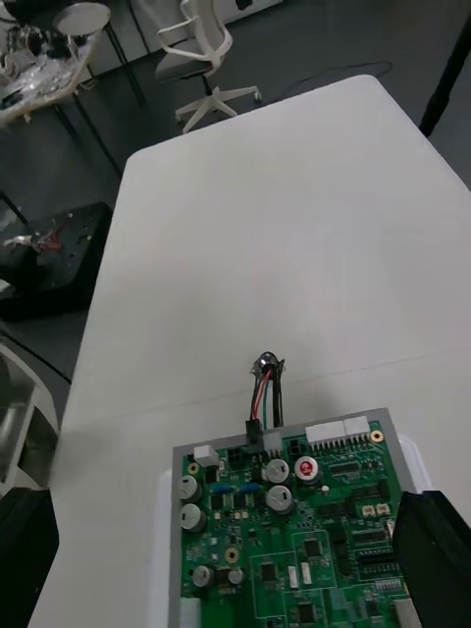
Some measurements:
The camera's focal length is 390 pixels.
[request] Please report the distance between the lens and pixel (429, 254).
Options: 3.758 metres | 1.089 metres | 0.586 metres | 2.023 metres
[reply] 0.586 metres
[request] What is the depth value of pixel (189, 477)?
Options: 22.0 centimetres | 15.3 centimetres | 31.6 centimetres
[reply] 31.6 centimetres
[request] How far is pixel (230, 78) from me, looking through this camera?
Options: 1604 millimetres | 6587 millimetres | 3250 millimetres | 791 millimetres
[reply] 3250 millimetres
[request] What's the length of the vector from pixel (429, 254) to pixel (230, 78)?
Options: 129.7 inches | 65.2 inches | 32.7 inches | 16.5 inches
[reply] 129.7 inches
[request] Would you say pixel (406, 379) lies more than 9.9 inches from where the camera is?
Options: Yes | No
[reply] Yes
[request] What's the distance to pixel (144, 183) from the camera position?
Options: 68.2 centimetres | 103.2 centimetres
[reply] 103.2 centimetres
